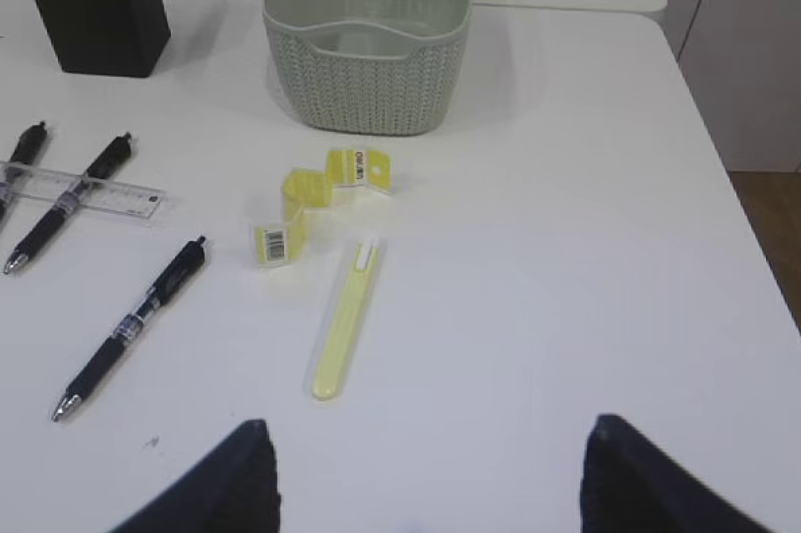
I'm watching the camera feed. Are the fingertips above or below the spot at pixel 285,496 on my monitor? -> above
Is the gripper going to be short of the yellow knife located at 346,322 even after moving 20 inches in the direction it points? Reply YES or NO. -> NO
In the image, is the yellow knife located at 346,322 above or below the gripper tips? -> above
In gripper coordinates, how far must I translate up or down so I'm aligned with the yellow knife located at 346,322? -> 4.3 inches down
